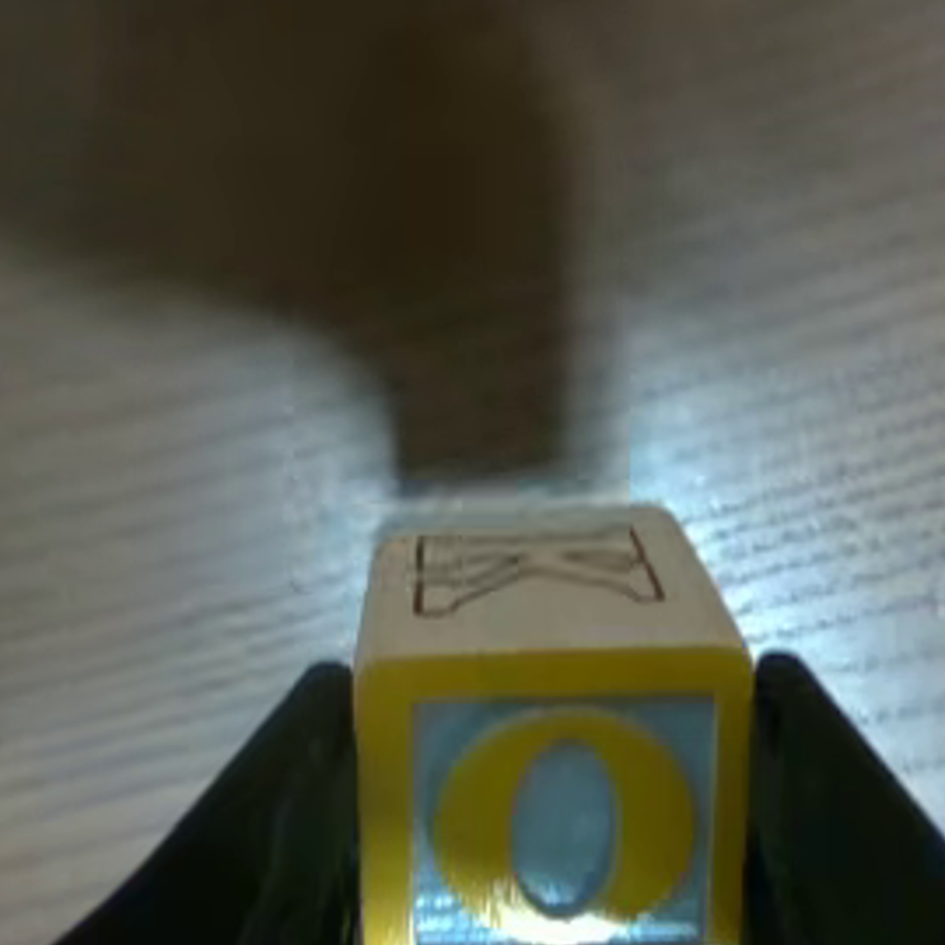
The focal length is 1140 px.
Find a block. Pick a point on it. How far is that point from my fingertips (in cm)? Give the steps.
Where the fingertips would meet: pixel (515, 729), depth ≈ 9.5 cm
Block: pixel (554, 659), depth ≈ 7.7 cm
Ahead = object depth - fingertip depth = 7.7 - 9.5 = -1.8 cm
Right of the fingertips ≈ 0.3 cm
Down from the fingertips ≈ -1.1 cm
Straight-line distance = √(ahead² + right² + down²) = √((-1.8)² + 0.3² + (-1.1)²) = 2.1 cm
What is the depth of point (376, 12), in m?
0.121
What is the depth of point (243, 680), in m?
0.142
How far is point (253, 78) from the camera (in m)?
0.122
